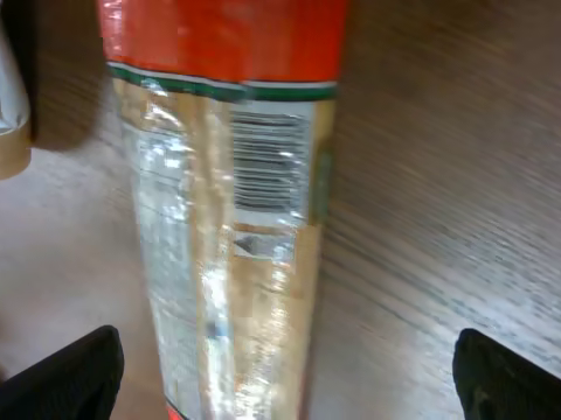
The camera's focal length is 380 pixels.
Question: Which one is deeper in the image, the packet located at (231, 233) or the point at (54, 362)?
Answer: packet located at (231, 233)

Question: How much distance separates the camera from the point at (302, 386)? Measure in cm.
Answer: 21.8

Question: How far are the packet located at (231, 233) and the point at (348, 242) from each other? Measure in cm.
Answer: 5.4

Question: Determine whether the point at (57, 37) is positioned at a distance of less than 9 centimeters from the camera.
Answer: no

